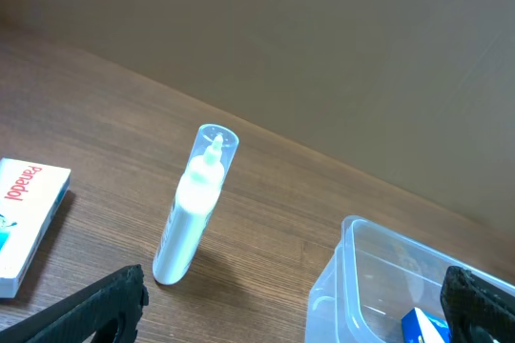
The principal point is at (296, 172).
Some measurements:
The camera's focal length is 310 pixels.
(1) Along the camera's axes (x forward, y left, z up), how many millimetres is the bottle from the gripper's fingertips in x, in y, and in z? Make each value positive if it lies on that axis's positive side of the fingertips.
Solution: 126, 57, 52
